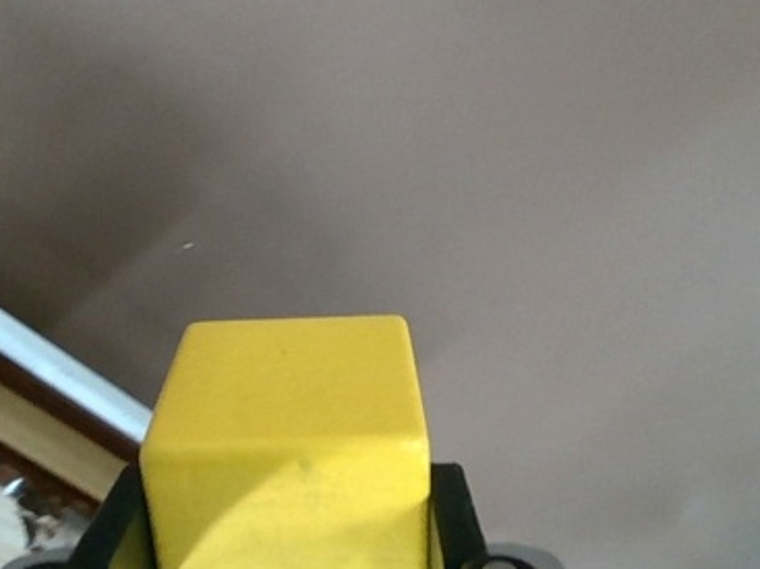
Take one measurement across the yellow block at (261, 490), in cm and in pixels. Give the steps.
True size ≈ 5.0 cm
Edge pixels: (149, 494), (428, 485)
Size in pixels = √((428 − 149)² + (494 − 485)²) = 279 px
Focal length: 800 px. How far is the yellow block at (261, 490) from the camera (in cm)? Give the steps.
Distance = focal length × true size / size in pixels = 800 × 5.0 / 279 = 14.3 cm
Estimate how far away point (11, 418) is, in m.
0.302
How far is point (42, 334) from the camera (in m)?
0.453
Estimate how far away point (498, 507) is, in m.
0.573
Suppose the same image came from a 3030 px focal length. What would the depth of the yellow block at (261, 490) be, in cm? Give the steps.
Distance = focal length × true size / size in pixels = 3030 × 5.0 / 279 = 54.3 cm
